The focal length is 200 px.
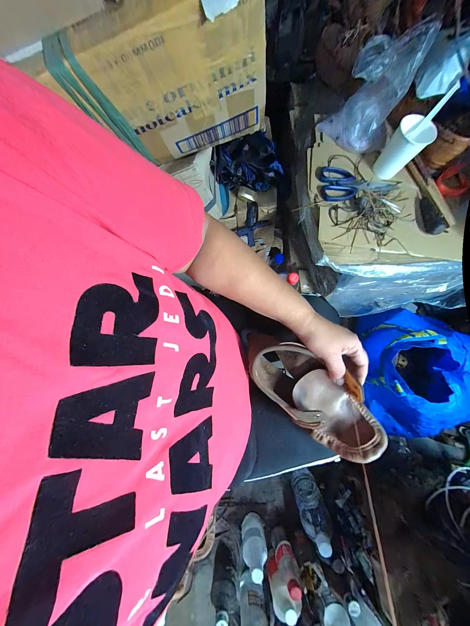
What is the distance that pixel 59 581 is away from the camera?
0.328ft

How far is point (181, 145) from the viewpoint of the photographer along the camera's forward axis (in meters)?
0.39

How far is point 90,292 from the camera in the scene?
0.412 feet

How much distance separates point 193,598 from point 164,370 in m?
0.96

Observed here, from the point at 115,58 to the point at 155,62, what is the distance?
0.153 ft

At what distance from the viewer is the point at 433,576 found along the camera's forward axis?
1.279 feet

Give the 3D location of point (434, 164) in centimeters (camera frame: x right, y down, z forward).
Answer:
(43.6, -32.5, 44.7)

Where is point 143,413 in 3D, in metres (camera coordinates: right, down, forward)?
(-0.064, 0.071, 0.145)

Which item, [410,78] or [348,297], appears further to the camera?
[348,297]

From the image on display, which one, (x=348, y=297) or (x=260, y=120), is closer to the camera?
(x=260, y=120)

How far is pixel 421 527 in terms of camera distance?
0.41m

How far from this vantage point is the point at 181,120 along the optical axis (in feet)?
1.12

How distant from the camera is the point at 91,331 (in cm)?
12.5

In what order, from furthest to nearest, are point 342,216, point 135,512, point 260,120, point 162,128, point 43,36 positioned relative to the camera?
point 342,216
point 260,120
point 162,128
point 43,36
point 135,512

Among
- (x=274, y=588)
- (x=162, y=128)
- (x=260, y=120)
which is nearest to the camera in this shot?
(x=162, y=128)

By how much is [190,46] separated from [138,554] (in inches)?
19.37

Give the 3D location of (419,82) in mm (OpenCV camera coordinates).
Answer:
(376, -471, 418)

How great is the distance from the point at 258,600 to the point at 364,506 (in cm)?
38.3

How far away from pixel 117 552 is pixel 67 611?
2.4 centimetres

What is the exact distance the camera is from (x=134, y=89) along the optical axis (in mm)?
284

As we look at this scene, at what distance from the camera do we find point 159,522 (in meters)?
0.14

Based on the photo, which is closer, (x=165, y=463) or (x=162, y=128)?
(x=165, y=463)

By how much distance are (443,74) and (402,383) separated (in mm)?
613
